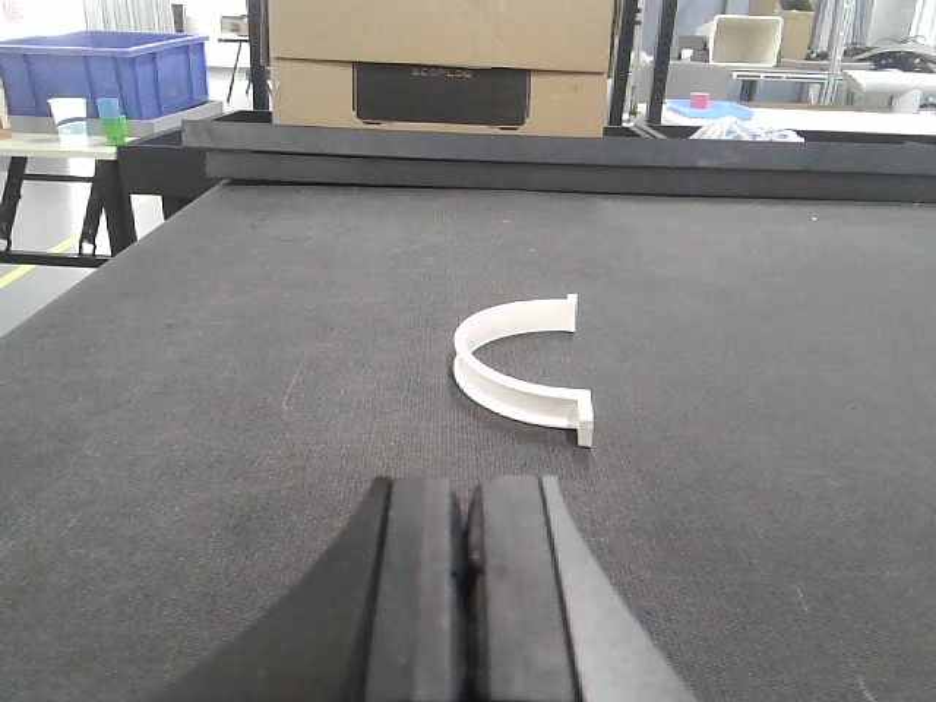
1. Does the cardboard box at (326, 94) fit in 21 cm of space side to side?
Yep.
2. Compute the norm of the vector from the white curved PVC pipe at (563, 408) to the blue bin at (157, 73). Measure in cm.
Best guess: 147 cm.
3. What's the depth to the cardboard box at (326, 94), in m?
That's 1.02 m.
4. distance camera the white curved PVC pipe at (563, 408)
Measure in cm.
It's about 44 cm away.
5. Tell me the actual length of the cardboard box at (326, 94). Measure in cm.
I make the cardboard box at (326, 94) about 47 cm.
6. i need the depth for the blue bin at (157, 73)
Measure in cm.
I'd say 158 cm.
